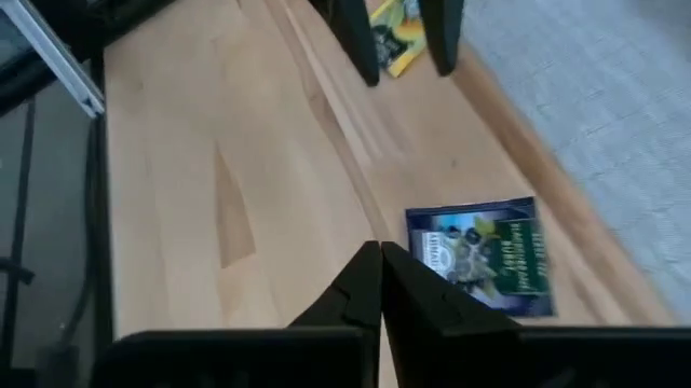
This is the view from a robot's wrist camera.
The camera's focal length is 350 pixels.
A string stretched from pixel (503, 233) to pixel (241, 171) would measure 0.203 m.
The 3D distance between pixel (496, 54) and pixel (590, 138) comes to 0.088 m.
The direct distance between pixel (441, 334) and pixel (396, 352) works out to 0.031 m.
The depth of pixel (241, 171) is 0.287 m.
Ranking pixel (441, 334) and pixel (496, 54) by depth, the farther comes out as pixel (496, 54).
